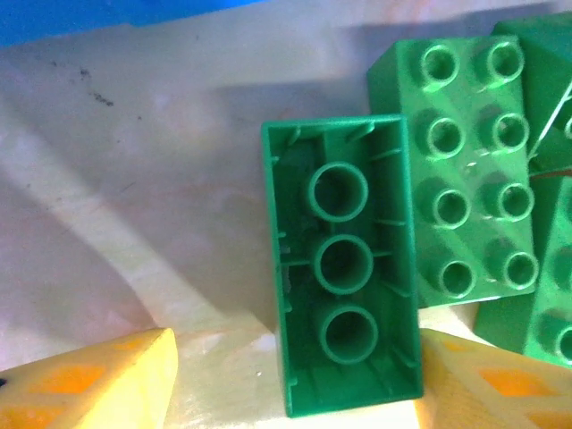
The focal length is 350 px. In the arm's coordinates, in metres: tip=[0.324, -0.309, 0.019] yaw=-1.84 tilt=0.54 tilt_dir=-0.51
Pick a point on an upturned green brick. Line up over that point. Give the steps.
Upturned green brick: pixel (344, 264)
Spot straight below the gripper: (290, 324)
Error right in the image ~ 0.013 m
Error up in the image ~ 0.017 m
Image right, in the arm's axes = (cos(yaw), sin(yaw)) = (cos(-1.84), sin(-1.84)) = (-0.266, -0.964)
Image up, in the arm's axes = (-sin(yaw), cos(yaw)) = (0.964, -0.266)
Move = error right * image right + error up * image up = 0.013 * (-0.266, -0.964) + 0.017 * (0.964, -0.266) = (0.013, -0.017) m
New position = tip + move = (0.324, -0.309) + (0.013, -0.017) = (0.337, -0.326) m
Length of the move = sqrt(0.013**2 + (-0.017)**2) = 0.021 m
Lined up before moving (within 0.02 m)? 0.021 >= 0.02, so no
